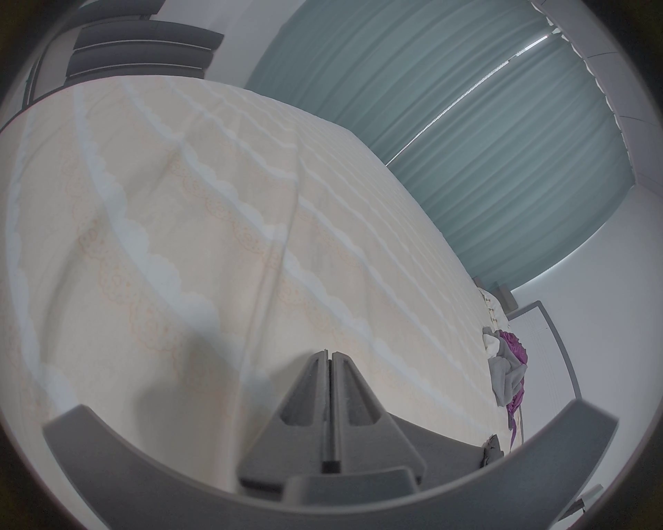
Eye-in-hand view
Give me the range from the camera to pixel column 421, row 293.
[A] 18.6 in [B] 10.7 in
[B] 10.7 in
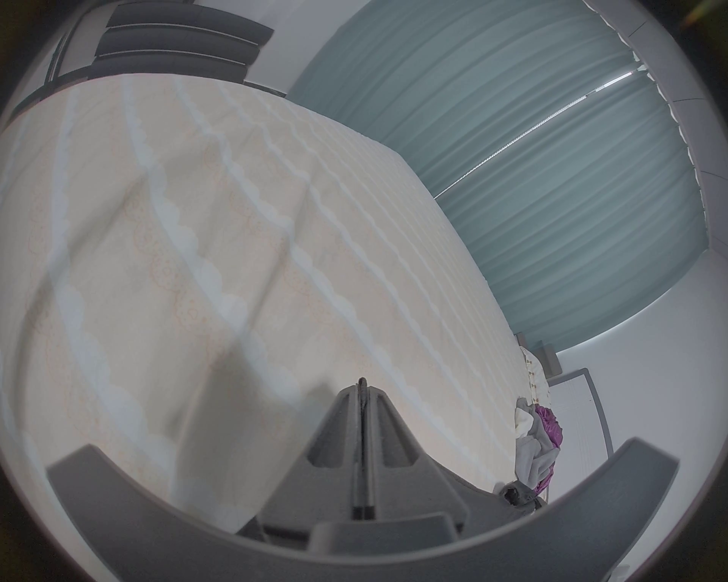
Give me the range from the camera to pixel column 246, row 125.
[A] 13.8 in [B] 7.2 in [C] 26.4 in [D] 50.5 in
[B] 7.2 in
